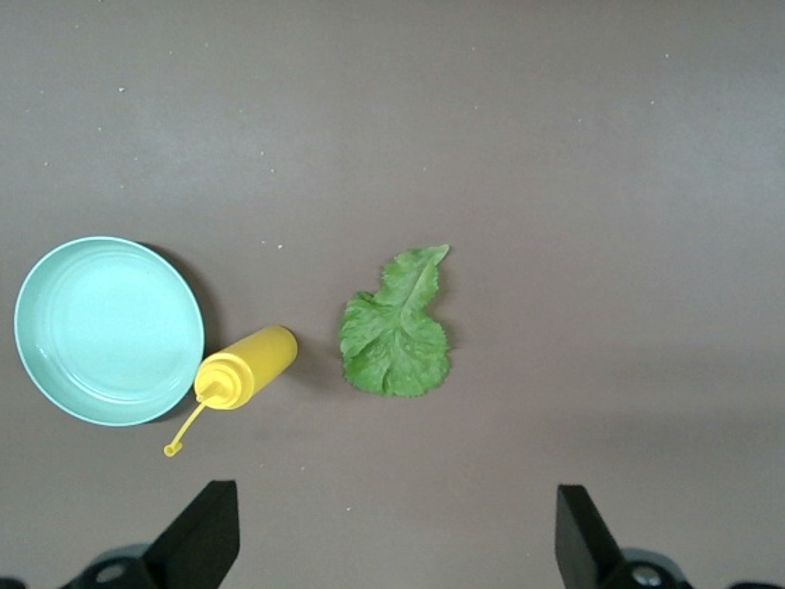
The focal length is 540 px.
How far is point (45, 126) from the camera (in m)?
0.552
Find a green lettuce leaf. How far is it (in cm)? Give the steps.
Position in the image: (396, 347)
Opposite edges: (394, 258), (394, 394)
Apparent size = 394 - 258 = 136 px
True size: about 14.2 cm
Depth = focal length * true size / apparent size = 540 * 14.2 / 136 = 56.4 cm
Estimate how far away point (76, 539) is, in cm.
61.3
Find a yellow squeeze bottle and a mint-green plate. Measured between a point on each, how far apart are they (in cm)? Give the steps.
Yellow squeeze bottle: pixel (233, 375), depth: about 42.6 cm
Mint-green plate: pixel (108, 326), depth: about 57.3 cm
Difference in the image plane: about 19.2 cm
Depth difference = 57.3 - 42.6 = 14.7 cm
Total distance = sqrt(difference in the image plane^2 + depth difference^2) = sqrt(19.2^2 + 14.7^2) = 24.2 cm
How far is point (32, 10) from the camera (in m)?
0.537
